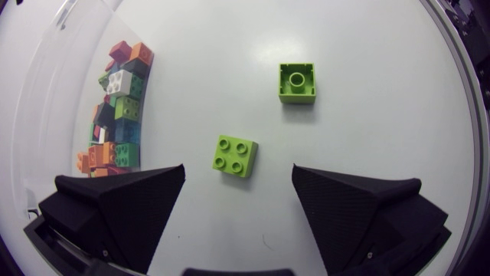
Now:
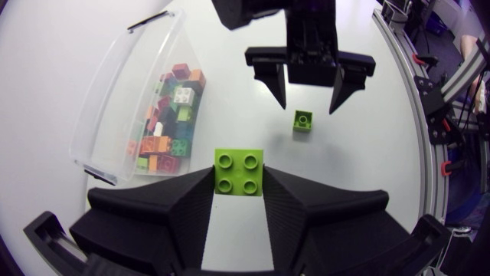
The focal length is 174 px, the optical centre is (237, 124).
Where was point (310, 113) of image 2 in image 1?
[309, 66]
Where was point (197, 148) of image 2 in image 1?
[147, 151]
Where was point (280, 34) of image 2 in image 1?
out of view
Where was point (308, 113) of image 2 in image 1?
[305, 67]
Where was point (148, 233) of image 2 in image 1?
on the gripper
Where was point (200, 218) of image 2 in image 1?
on the gripper
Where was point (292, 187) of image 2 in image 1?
on the gripper
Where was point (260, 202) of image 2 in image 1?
[238, 232]
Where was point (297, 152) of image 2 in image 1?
[295, 144]
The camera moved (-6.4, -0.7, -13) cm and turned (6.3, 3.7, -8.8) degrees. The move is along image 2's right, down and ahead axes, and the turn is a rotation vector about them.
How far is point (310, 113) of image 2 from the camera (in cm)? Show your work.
Same point in image 1: (309, 66)
Lens distortion: too large to triangulate
Estimated depth ≈ 27.9 cm
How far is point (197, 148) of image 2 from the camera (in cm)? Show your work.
Same point in image 1: (147, 151)
Lens distortion: too large to triangulate
Estimated depth ≈ 32.9 cm
